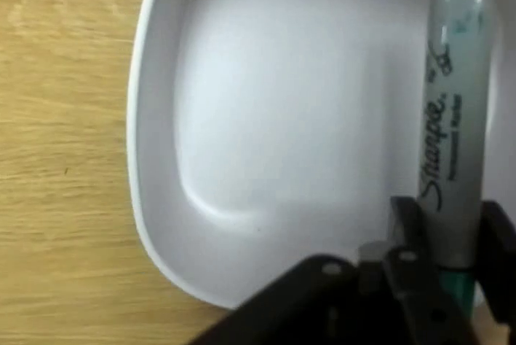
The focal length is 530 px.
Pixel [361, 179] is 0.0 centimeters above the table.
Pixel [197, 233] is 1.6 centimeters above the table.
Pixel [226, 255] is 1.8 centimeters above the table.
